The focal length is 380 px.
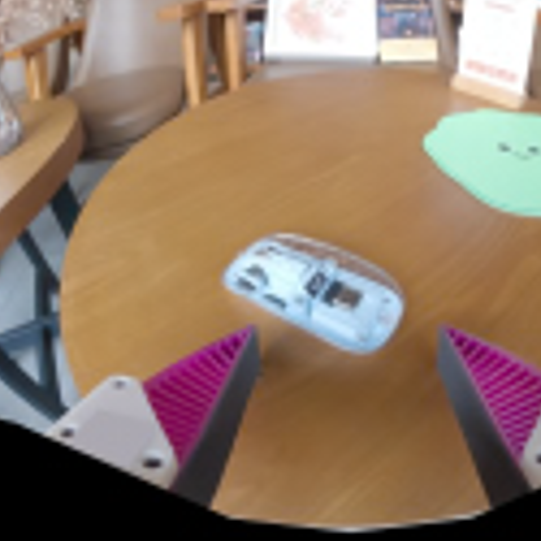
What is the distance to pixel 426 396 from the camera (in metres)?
0.18

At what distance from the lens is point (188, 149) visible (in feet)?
1.30

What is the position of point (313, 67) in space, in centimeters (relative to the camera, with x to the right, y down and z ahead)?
(9.2, -49.0, 82.3)

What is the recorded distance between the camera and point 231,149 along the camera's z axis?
0.38 m

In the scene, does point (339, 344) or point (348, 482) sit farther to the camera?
point (339, 344)

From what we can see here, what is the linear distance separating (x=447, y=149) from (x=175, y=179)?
0.902 ft

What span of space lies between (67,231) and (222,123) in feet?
1.36

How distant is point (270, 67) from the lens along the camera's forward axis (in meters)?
0.86

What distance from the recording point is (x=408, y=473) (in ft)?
0.52

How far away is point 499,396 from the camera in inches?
3.76

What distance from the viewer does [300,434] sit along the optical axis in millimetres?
184

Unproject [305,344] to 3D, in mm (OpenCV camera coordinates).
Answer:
(19, 44, 221)

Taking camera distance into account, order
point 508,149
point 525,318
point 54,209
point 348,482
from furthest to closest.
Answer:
point 54,209 → point 508,149 → point 525,318 → point 348,482

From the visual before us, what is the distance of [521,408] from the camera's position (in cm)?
8.4

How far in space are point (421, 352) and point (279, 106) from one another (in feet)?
1.19

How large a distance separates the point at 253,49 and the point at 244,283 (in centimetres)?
185.8

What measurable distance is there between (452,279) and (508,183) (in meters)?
0.14

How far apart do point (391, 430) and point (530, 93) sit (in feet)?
2.88

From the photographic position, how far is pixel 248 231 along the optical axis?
0.29 metres

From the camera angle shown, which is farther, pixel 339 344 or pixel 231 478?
pixel 339 344

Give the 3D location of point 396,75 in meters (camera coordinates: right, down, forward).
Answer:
(0.182, -0.290, 0.491)

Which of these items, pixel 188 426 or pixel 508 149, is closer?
pixel 188 426

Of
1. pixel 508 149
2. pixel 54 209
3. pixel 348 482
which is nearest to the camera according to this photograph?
pixel 348 482
